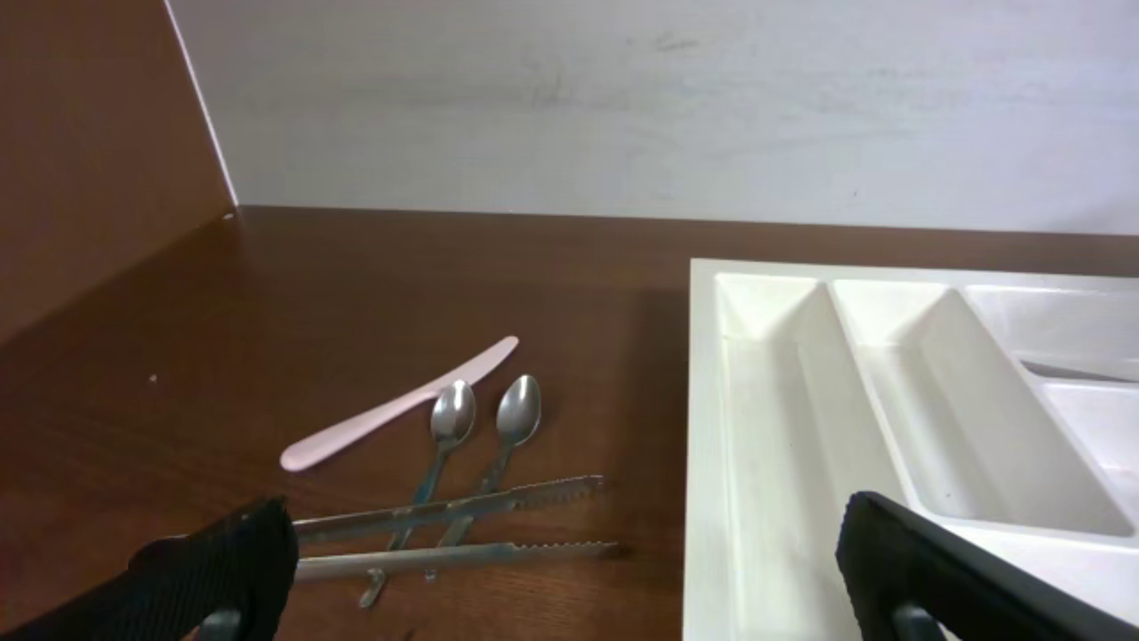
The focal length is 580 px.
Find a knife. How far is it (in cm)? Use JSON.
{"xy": [310, 451], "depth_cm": 34.5}
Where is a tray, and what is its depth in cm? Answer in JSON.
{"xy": [867, 390], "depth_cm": 30.2}
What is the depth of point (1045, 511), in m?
0.27
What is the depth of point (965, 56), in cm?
48.5
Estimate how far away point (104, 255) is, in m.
0.55
